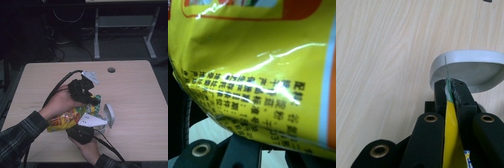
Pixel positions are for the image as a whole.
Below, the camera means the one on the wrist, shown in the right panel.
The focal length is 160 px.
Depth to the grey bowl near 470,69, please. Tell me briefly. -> 0.156 m from the camera.
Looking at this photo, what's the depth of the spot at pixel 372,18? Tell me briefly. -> Maybe 0.357 m.
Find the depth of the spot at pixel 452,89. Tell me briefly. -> About 0.105 m from the camera.
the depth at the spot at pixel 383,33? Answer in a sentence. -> Its depth is about 0.345 m.
